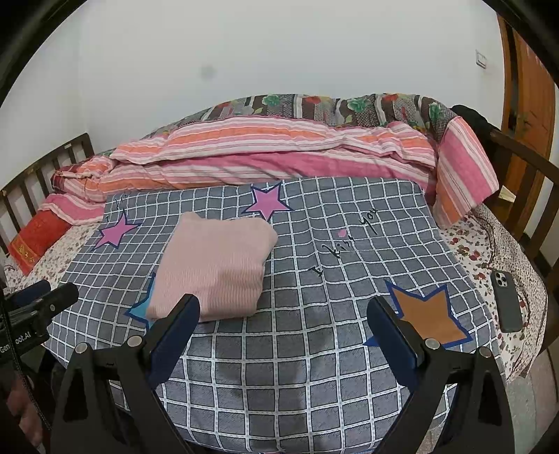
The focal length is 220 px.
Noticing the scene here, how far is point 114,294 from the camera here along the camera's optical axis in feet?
1.065

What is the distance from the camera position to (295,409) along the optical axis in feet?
0.693

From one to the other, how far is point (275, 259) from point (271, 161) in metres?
0.276

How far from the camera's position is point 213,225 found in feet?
1.447

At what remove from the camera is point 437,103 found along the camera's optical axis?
41.3 cm

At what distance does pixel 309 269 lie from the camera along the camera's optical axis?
370 millimetres

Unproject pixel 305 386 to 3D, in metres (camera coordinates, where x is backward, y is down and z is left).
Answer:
(-0.228, 0.189, -0.027)

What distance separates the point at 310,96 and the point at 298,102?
0.190 feet

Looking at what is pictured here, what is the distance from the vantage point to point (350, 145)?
521mm

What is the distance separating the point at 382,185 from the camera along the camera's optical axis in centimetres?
50.0

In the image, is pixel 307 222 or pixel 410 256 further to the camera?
pixel 307 222

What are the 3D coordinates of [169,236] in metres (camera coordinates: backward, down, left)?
(-0.480, -0.003, 0.280)

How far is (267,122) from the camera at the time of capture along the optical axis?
554 millimetres

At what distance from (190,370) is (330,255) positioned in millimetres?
309

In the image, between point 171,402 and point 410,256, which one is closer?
point 171,402

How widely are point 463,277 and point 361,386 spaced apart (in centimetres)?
29.9

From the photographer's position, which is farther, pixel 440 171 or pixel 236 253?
pixel 440 171

